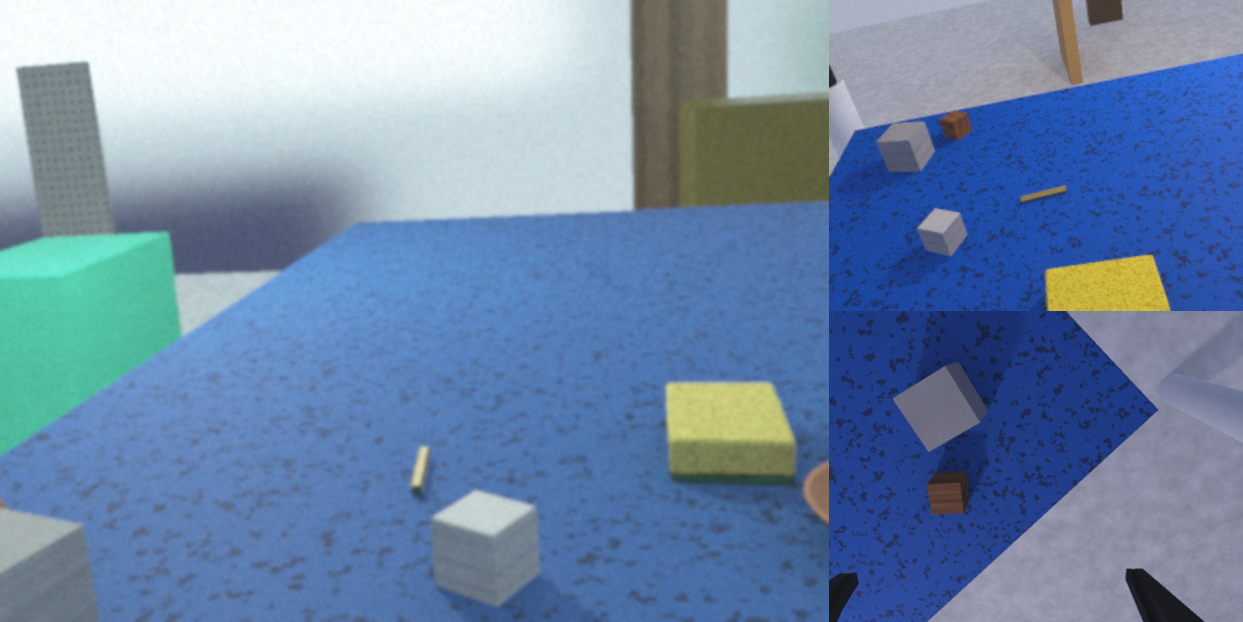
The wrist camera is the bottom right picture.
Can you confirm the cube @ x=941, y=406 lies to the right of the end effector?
no
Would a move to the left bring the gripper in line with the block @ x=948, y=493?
yes
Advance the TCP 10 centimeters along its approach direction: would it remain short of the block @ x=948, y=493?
yes
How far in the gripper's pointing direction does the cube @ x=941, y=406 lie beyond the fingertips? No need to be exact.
approx. 24 centimeters
